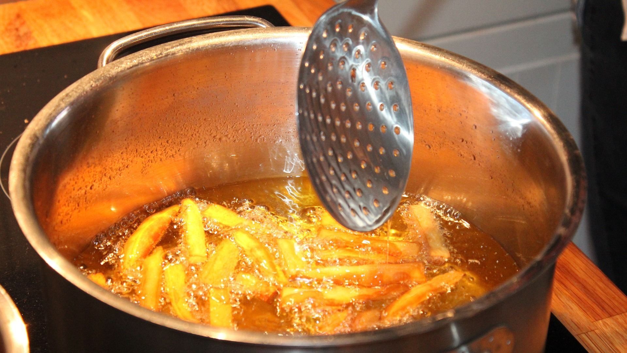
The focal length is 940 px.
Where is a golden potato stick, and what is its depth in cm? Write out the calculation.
Pixel: (369, 274)
Endpoints: (297, 275), (423, 272)
Size in the image = √((423 - 297)² + (275 - 272)²) = 126 px
True size ≈ 6.5 cm
Depth = focal length × true size / size in the image = 940 × 6.5 / 126 = 48.5 cm
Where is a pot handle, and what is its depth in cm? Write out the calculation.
Pixel: (179, 29)
Endpoints: (100, 55), (271, 23)
Size in the image = √((271 - 100)² + (55 - 23)²) = 174 px
True size ≈ 9.6 cm
Depth = focal length × true size / size in the image = 940 × 9.6 / 174 = 51.9 cm
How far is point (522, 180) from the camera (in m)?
0.490
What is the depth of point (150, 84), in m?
0.508
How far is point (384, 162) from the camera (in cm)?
46.5
